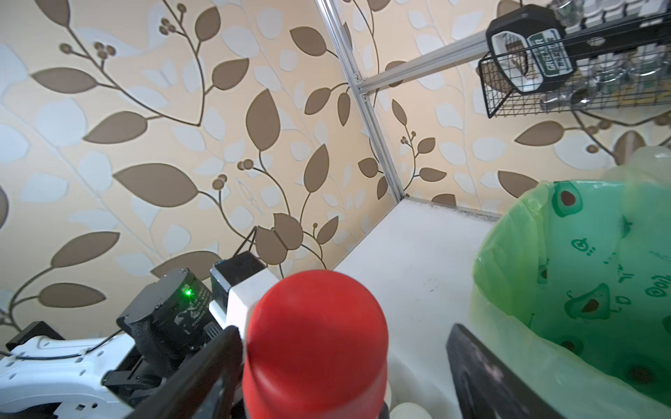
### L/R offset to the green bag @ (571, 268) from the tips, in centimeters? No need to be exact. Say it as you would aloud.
Thirty-two centimetres to the right

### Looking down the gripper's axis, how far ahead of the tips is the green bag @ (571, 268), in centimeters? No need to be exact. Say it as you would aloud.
Twenty centimetres

